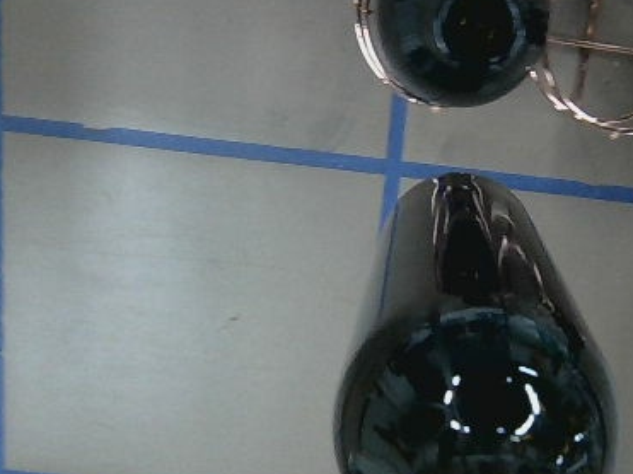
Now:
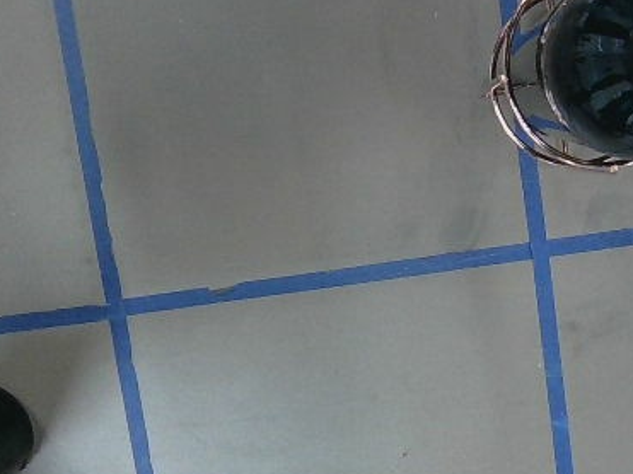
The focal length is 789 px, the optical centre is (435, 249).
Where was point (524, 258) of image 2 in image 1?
[378, 172]
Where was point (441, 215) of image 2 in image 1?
[311, 113]
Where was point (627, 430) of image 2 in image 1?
hidden
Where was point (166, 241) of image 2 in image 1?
[52, 71]
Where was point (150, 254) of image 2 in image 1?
[36, 80]
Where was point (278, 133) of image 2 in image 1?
out of view
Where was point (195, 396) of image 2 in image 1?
[52, 220]
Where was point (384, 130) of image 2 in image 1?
[276, 20]
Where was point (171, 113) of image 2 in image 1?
out of view
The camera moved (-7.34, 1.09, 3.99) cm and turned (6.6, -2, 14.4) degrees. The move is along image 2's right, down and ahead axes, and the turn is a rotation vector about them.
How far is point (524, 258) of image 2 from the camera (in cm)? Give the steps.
In image 1: (378, 172)
Lens distortion: small
With the camera's turn undone = (378, 172) rotated by (-6.6, 2, -14.4) degrees = (400, 275)
Parallax in x = 400 - 524 = -124 px
Pixels from centre = 400 - 435 = -35 px
Depth = (focal length * move right - pixels from centre * move ahead) / parallax = (789 * (-7.34) - (-35) * 3.99) / (-124) = (-5791.26 - (-139.65)) / (-124) = -5651.61 / (-124) = 45.6 cm
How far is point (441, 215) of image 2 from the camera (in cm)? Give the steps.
In image 1: (311, 113)
Lens distortion: small
With the camera's turn undone = (311, 113) rotated by (-6.6, 2, -14.4) degrees = (322, 236)
Parallax in x = 322 - 441 = -119 px
Pixels from centre = 322 - 435 = -113 px
Depth = (focal length * move right - pixels from centre * move ahead) / parallax = (789 * (-7.34) - (-113) * 3.99) / (-119) = (-5791.26 - (-450.87)) / (-119) = -5340.39 / (-119) = 44.9 cm
